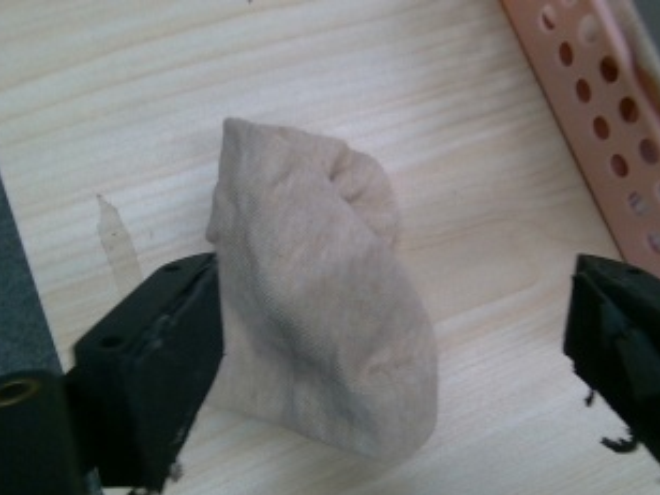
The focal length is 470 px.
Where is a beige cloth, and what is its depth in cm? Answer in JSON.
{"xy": [328, 369], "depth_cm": 13.0}
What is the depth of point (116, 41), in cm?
17.6
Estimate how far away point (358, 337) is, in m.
0.13
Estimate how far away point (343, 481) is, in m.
0.17
